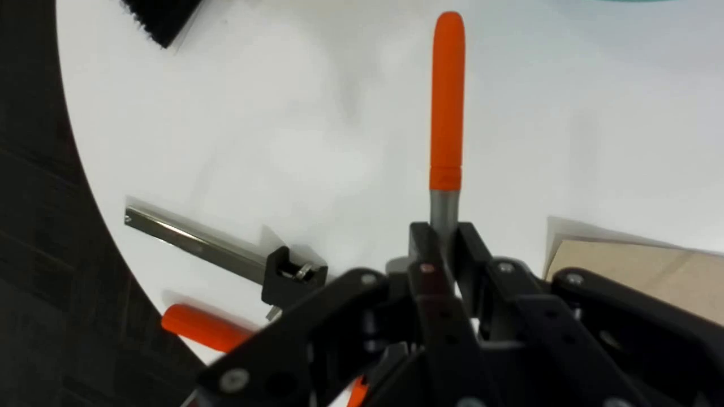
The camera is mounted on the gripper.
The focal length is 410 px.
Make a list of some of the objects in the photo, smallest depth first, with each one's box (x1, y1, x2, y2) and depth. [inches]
1. orange handle tool: [429, 12, 465, 190], 5.7 in
2. brown cardboard piece: [546, 240, 724, 324], 9.5 in
3. orange handle tool: [161, 304, 253, 353], 13.3 in

